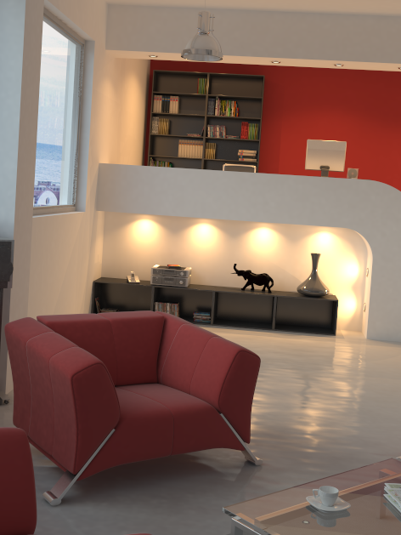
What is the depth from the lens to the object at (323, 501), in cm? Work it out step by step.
Opposite edges: (308, 503), (349, 503)
Physical size parallel to the image plane ≈ 16.2 cm
Size in pixels = 349 − 308 = 41 px
Focal length ≈ 750 px
Depth = focal length × physical size ÷ size in pixels = 750 × 16.2 ÷ 41 = 296.3 cm
